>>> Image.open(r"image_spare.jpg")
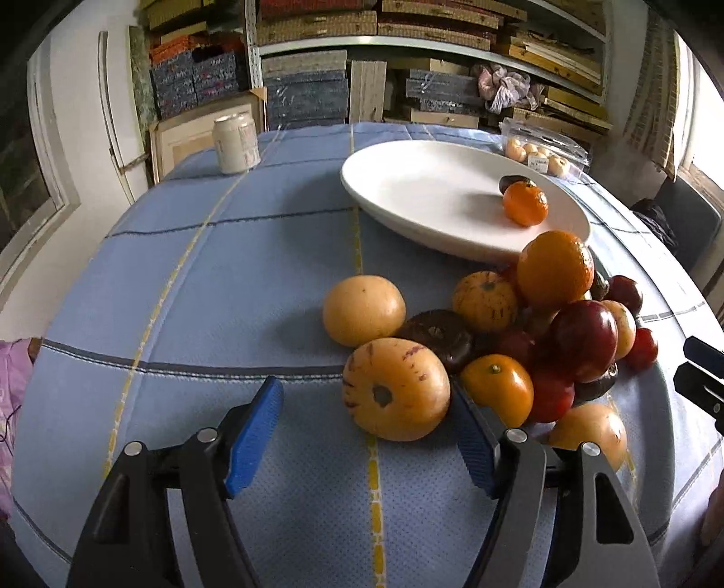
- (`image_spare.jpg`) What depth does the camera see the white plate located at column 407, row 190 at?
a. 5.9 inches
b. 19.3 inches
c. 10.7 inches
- c
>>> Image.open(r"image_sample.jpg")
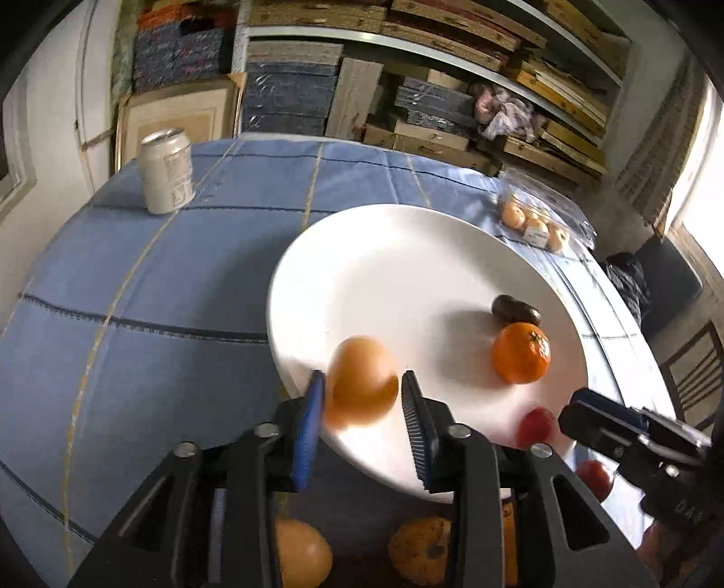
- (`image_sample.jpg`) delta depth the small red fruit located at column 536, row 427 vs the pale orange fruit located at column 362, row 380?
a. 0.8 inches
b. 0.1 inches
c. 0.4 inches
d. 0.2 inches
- a
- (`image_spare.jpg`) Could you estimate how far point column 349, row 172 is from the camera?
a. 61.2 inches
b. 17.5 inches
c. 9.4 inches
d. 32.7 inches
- c
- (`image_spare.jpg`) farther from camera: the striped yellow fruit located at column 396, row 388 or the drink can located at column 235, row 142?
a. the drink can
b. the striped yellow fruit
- a
